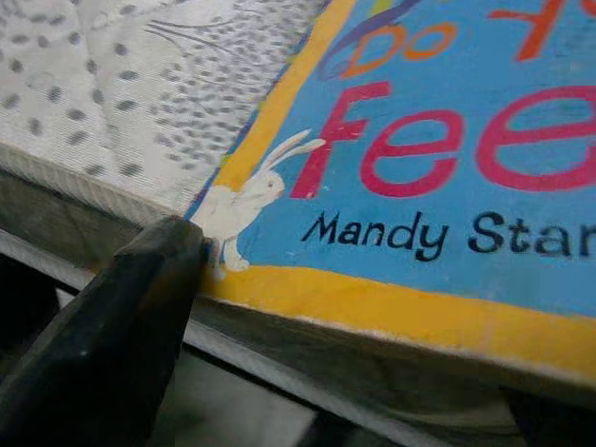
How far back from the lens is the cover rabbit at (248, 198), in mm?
108 millimetres.
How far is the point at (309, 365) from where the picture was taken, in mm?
177 millimetres.
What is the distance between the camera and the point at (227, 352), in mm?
204 millimetres.
